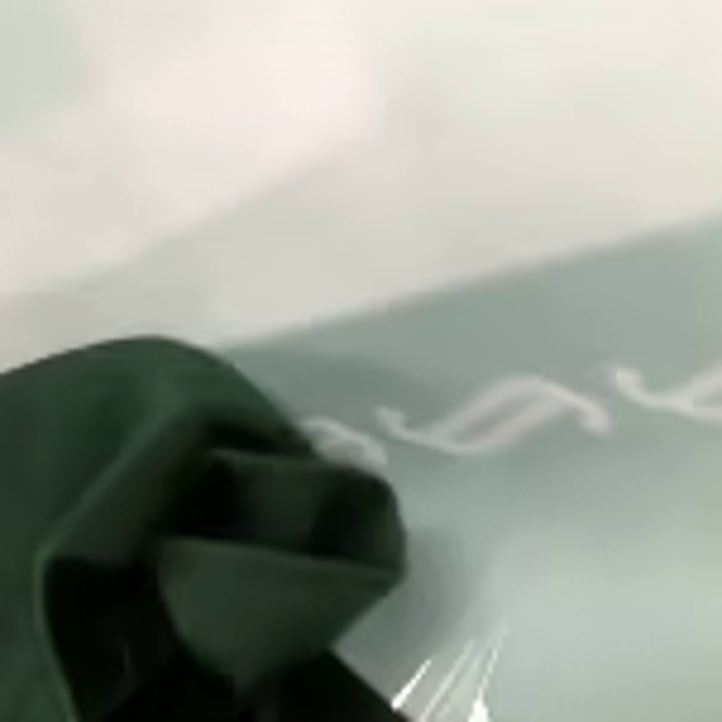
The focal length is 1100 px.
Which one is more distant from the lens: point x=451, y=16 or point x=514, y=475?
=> point x=514, y=475
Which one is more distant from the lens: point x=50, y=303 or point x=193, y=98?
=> point x=50, y=303
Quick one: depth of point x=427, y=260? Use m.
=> 0.163 metres
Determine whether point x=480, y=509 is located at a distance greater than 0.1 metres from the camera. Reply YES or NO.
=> YES
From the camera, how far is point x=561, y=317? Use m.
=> 0.158 metres
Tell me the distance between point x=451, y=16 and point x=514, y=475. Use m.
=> 0.070 metres
